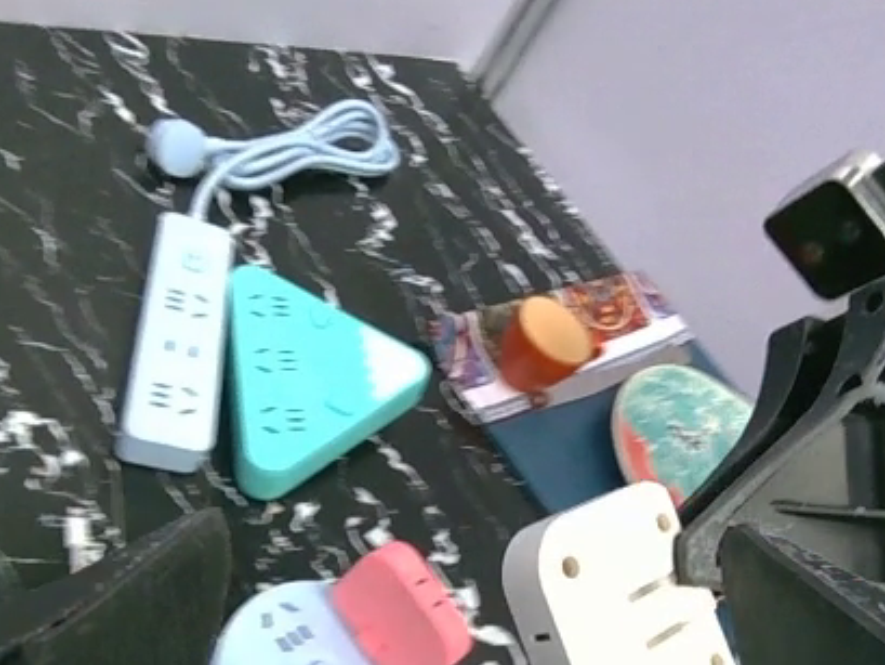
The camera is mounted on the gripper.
1. If the gripper ignored the item closer to the image's top edge, which of the white power strip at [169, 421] or the pink plug would it pick?
the pink plug
2. In standard pixel coordinates, does the pink plug have a larger x-coordinate than the white power strip?
yes
3. Sweeping across the image from its left edge, which of the white power strip or the pink plug would the gripper draw level with first?
the white power strip
